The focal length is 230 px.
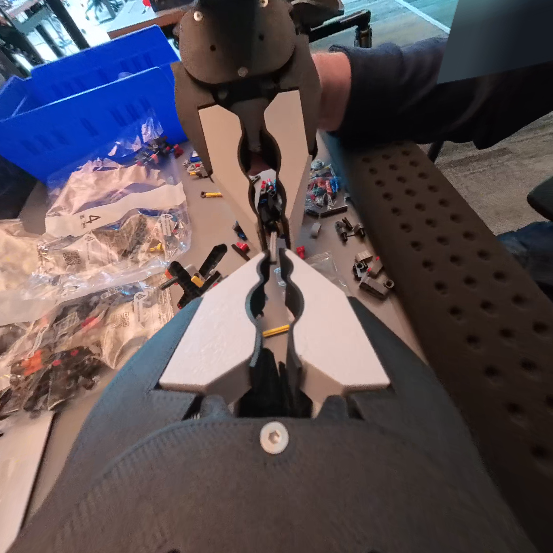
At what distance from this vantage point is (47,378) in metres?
0.211

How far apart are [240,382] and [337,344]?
32mm

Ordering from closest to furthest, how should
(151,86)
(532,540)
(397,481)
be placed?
(397,481), (532,540), (151,86)

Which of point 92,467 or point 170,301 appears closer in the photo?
point 92,467

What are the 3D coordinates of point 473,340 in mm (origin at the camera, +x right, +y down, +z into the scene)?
(142, 46, 166)

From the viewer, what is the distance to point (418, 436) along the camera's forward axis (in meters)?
0.053

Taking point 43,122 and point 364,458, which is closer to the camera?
point 364,458

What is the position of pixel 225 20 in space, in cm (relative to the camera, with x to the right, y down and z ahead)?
(-3.1, -15.6, 14.1)

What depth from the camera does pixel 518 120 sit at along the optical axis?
0.865ft

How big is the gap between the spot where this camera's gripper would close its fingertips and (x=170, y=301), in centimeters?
15.4

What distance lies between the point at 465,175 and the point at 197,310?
5.126ft

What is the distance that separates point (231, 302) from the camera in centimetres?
9.2

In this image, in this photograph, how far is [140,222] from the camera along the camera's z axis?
0.294 meters

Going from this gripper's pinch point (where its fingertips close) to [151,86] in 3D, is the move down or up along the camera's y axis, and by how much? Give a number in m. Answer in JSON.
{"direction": "up", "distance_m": 0.249}

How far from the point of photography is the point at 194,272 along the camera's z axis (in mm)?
186

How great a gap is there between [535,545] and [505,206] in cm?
138.1

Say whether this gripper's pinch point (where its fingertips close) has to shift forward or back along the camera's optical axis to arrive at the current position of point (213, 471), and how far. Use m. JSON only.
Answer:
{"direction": "back", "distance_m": 0.107}

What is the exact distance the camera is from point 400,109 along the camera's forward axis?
0.247 m

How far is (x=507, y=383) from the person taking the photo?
149mm

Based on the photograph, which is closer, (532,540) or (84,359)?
(532,540)

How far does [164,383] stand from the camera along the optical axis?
64 millimetres

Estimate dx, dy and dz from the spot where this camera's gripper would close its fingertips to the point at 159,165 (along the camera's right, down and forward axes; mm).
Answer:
(-180, -157, 207)

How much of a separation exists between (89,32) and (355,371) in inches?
219.13

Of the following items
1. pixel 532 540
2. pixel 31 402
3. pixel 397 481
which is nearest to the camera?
pixel 397 481

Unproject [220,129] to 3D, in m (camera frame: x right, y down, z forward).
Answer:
(-0.036, -0.094, 0.148)

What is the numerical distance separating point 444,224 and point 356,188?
9.4 cm

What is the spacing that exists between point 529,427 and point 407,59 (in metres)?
0.316
